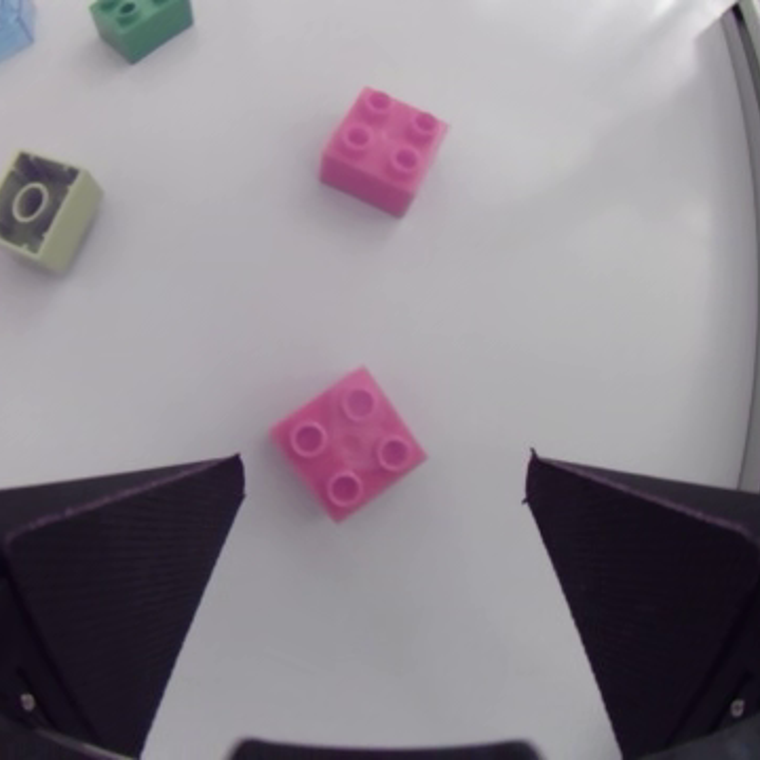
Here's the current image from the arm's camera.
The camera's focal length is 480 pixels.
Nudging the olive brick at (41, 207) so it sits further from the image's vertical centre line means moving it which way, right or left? left
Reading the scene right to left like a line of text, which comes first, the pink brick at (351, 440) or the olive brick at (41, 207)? the pink brick
